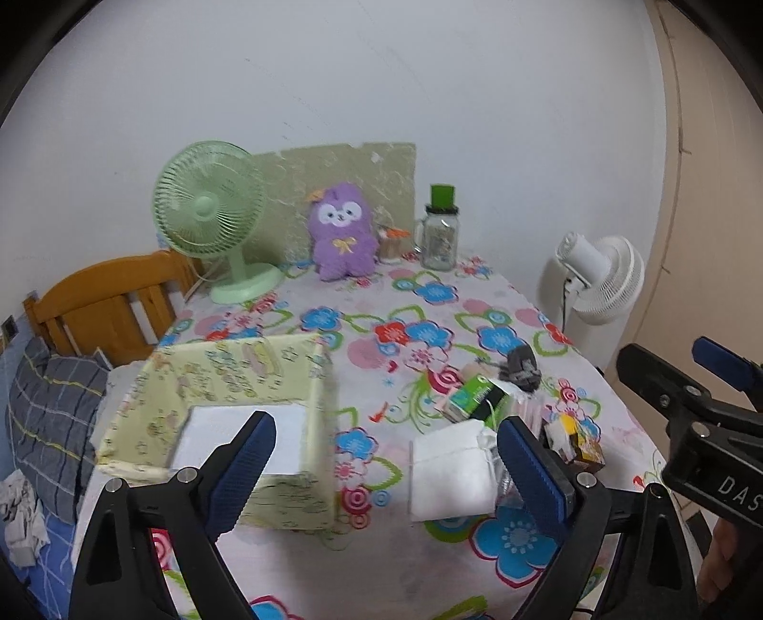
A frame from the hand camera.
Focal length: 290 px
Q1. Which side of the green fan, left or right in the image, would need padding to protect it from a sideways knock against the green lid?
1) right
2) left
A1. 1

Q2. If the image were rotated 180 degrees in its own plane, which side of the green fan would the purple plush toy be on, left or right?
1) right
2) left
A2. 2

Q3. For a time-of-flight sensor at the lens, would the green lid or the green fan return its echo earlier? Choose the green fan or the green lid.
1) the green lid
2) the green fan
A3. 2

